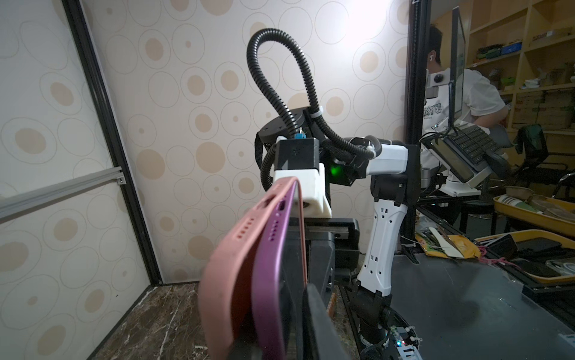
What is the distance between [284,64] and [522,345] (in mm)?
900

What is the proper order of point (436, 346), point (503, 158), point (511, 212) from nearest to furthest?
point (436, 346), point (503, 158), point (511, 212)

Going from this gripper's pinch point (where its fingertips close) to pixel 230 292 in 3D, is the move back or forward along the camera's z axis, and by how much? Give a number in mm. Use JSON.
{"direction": "back", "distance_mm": 37}

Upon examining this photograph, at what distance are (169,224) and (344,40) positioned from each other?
2.865 ft

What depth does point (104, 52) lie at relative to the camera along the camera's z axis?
0.652 m

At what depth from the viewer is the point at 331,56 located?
63.4cm

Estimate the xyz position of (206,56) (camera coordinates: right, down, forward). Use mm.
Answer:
(-250, -370, 645)

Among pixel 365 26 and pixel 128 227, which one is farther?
pixel 128 227

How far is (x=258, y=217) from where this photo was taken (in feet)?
0.254

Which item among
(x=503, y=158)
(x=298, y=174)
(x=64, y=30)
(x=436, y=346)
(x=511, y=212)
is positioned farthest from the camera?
(x=511, y=212)

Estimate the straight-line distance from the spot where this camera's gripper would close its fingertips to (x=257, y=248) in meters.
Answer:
0.041

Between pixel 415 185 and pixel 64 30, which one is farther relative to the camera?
pixel 64 30

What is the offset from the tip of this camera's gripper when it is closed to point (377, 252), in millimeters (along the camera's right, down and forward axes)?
(210, 102, 359)

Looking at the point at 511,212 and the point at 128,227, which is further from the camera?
the point at 511,212

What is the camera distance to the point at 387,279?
1.473 feet

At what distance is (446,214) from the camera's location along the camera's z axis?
45.40 inches

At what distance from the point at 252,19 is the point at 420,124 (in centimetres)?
61.6

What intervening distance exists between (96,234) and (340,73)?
906 mm

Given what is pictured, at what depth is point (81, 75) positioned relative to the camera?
63.2 centimetres

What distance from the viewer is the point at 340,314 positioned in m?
0.576

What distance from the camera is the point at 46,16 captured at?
1.812 ft

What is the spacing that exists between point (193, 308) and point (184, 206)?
1.078ft

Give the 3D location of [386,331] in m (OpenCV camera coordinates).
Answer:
(0.244, 0.338, 0.480)

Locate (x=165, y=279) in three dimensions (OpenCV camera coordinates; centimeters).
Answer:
(-50.9, 39.5, 85.5)

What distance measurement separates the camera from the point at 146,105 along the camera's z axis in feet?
2.252

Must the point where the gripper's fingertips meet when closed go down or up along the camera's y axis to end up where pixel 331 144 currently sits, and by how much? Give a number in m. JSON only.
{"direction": "up", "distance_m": 0.094}

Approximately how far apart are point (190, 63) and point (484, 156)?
3.386 ft
